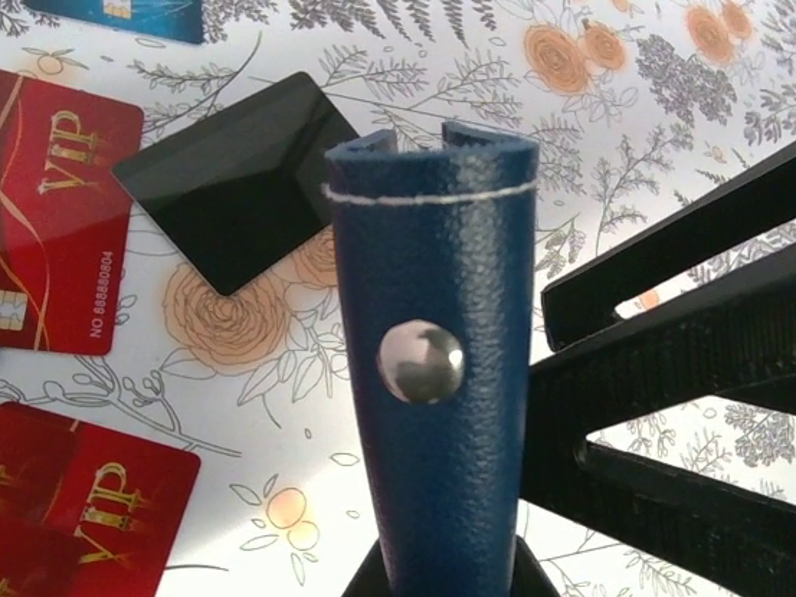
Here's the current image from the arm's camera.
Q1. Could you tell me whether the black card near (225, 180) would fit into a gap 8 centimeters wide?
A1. Yes.

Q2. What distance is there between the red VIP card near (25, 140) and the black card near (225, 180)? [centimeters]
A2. Roughly 5.7 centimeters.

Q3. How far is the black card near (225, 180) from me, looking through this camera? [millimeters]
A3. Roughly 210 millimeters.

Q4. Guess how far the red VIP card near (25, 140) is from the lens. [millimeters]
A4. Roughly 183 millimeters.

